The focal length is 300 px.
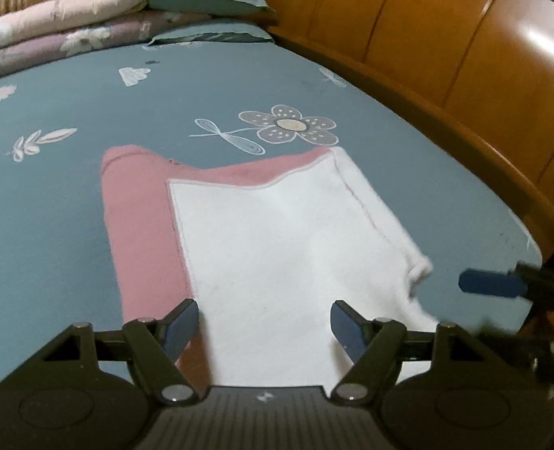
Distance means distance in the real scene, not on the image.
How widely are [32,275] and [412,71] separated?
747 millimetres

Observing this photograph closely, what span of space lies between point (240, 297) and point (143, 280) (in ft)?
0.192

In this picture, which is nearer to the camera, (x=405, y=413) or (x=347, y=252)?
(x=405, y=413)

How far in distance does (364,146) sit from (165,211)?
0.356 metres

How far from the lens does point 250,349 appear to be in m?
0.153

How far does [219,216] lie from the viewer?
21.2cm

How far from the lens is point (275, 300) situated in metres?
0.178

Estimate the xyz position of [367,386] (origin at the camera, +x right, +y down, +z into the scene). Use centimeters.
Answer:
(2.3, 3.9, 6.2)

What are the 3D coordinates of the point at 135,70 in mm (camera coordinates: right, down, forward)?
(-311, -347, 539)

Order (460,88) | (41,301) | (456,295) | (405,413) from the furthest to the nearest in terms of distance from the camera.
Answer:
1. (460,88)
2. (456,295)
3. (41,301)
4. (405,413)

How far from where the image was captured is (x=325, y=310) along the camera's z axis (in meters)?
0.185

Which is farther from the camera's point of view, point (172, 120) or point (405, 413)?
point (172, 120)

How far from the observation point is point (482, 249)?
0.332m

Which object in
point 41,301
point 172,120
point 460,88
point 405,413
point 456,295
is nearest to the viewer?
point 405,413

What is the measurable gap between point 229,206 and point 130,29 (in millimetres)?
881

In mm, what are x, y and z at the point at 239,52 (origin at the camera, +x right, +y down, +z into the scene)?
(-105, -506, 751)

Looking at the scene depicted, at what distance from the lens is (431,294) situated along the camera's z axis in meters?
0.262

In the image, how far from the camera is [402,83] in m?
0.585

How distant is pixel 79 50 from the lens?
0.634 m

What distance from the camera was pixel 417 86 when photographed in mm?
554

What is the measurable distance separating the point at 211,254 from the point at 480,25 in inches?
25.96

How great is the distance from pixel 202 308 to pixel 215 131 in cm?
30.9
